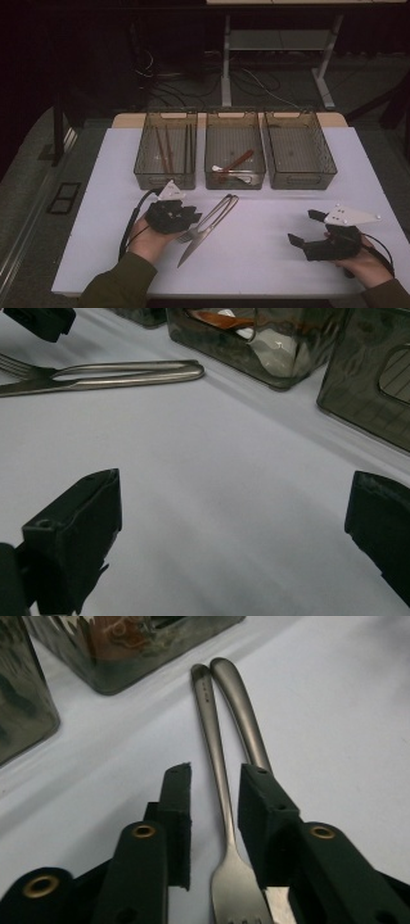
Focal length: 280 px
d(the fork seen at (221, 777), point (225, 842)): 35 mm
closest to lens, point (295, 734) or point (22, 792): point (22, 792)
point (295, 734)–point (191, 764) distance: 71 mm
farther item, point (356, 687) vs point (225, 842): point (356, 687)
the fork seen at (221, 777) distance from lens: 149 mm
estimated 3D distance, point (356, 687) to point (107, 643): 180 mm
point (260, 757) depth: 158 mm
point (191, 764) distance to camera: 154 mm
